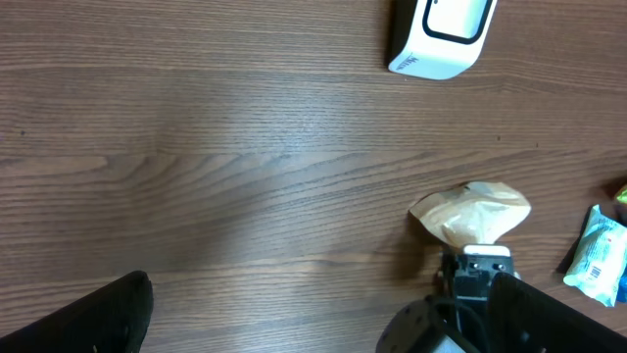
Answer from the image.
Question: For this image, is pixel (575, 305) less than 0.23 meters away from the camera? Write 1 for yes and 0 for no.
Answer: 0

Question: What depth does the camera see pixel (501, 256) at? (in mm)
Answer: 292 millimeters

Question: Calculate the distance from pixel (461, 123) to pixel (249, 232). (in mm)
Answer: 302 millimeters

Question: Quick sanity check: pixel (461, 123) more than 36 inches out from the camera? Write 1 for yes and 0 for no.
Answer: 0

